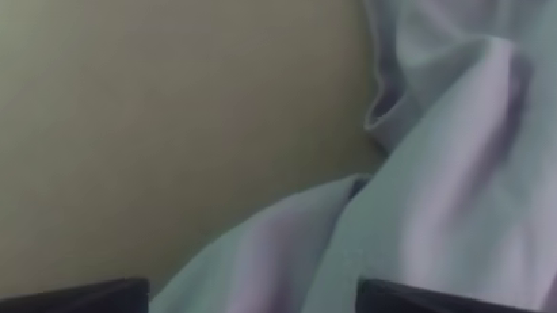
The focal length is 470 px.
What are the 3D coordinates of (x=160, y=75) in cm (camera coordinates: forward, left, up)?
(20.1, 5.2, 3.6)

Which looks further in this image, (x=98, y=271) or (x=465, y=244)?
(x=98, y=271)

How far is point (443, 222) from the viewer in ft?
0.44

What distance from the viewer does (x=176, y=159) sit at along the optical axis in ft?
0.64

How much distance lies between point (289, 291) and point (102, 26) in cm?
14.7

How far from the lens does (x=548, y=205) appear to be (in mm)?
141

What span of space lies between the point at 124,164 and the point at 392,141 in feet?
0.38

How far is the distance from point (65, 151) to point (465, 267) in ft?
0.54

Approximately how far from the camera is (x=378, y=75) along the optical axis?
21.2 centimetres

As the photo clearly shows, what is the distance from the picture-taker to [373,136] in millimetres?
205

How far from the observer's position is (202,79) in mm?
202

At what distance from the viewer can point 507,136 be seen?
0.16 m

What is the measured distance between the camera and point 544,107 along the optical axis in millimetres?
156

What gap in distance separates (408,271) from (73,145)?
0.480 feet

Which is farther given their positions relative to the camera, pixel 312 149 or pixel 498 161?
pixel 312 149

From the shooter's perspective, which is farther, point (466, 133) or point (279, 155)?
point (279, 155)

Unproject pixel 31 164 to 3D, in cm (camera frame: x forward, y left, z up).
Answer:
(18.6, 10.9, -0.3)

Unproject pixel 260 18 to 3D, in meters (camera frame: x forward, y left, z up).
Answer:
(0.212, 0.008, 0.065)

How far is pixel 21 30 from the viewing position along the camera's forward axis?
197mm

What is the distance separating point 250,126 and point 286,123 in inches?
0.63

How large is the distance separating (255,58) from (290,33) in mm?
21
